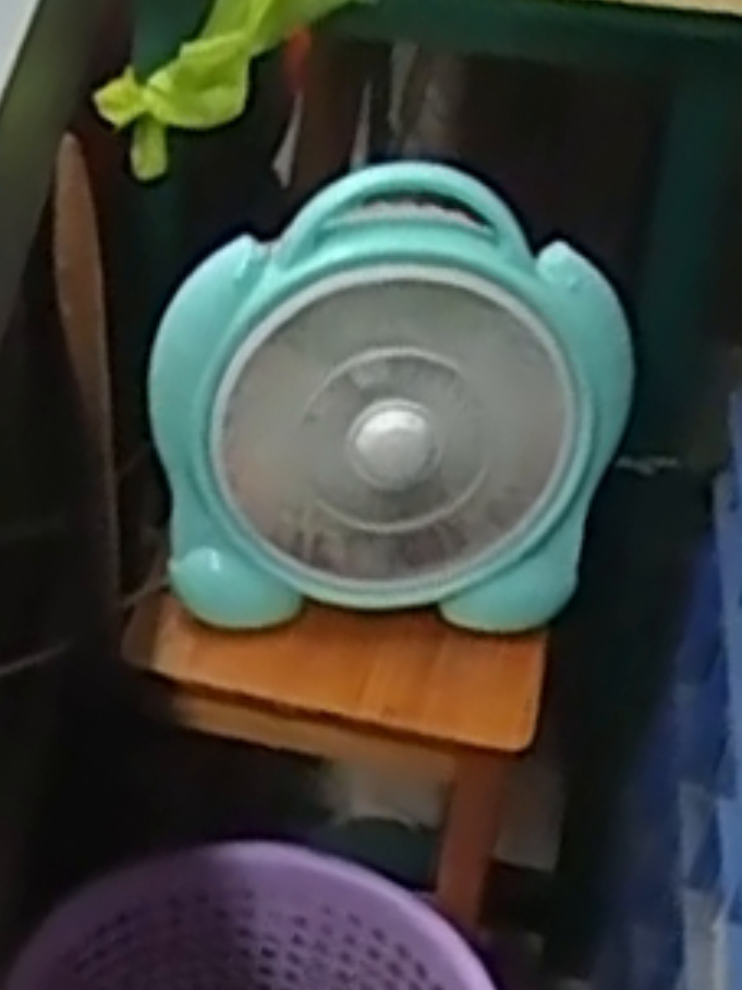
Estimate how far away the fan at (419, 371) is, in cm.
93.5
